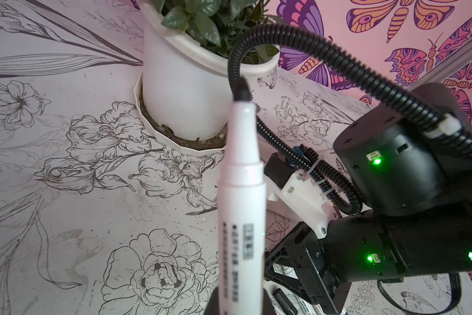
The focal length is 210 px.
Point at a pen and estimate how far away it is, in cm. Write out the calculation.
Location: (241, 184)
Edges: (218, 223), (265, 223)
Size in the image = 265 − 218 = 47 px
Real size ≈ 1.3 cm
Depth = focal length × real size ÷ size in the image = 210 × 1.3 ÷ 47 = 5.8 cm
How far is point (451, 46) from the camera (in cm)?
57.7
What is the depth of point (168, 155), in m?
0.291
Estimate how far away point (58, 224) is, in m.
0.206
